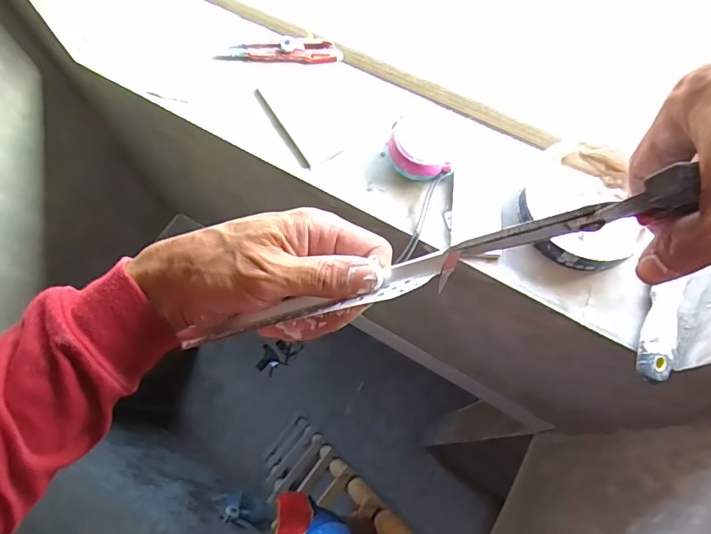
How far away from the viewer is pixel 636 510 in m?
0.596

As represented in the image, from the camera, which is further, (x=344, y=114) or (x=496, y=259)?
(x=344, y=114)

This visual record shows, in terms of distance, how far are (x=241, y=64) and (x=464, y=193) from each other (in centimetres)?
36.9

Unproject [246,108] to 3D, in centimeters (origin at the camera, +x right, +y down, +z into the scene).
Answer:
(-14.5, -21.1, 64.1)

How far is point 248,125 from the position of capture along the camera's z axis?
24.76 inches

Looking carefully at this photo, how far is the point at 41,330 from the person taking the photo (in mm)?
246

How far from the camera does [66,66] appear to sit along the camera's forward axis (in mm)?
755

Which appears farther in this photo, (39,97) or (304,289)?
(39,97)

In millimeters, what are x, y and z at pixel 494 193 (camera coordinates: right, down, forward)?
(167, -88, 576)

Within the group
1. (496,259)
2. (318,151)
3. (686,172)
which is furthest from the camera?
(318,151)

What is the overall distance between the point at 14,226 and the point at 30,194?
0.206ft

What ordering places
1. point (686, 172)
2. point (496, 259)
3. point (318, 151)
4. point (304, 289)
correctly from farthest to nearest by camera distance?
point (318, 151) > point (496, 259) > point (304, 289) > point (686, 172)

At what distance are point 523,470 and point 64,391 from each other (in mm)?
1092

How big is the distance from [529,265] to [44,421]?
473 mm

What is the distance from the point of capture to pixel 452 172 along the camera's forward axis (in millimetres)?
575

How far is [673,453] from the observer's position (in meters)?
0.583

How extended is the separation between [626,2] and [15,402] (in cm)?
126.5

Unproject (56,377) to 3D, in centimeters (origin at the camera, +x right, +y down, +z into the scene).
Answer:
(-15.2, 5.6, 24.4)

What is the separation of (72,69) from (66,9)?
145mm

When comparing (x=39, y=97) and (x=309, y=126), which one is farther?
(x=39, y=97)

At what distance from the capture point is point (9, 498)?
0.244 m

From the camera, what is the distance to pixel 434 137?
581 mm

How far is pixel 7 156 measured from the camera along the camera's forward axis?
749 millimetres
